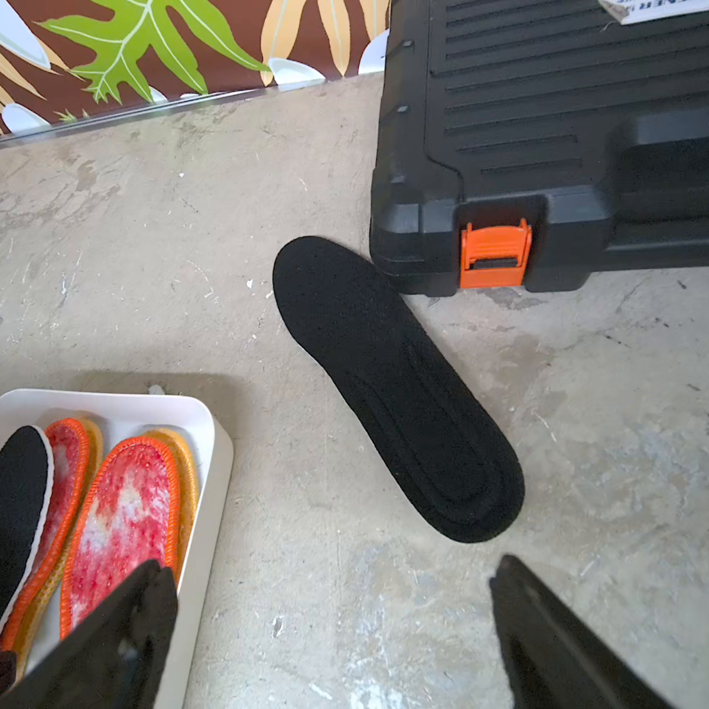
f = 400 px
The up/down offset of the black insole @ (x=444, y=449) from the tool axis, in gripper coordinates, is 6.4 cm down.
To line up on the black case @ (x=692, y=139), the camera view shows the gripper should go up.
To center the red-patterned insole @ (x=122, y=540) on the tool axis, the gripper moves 12.6 cm left and 11.6 cm down.
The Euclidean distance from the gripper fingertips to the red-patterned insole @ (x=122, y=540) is 20.2 cm.
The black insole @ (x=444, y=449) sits 23.4 cm from the camera.
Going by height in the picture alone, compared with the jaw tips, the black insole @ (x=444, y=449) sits higher.
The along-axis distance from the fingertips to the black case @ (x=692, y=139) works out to 16.5 cm.
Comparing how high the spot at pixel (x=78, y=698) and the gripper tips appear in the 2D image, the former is lower.
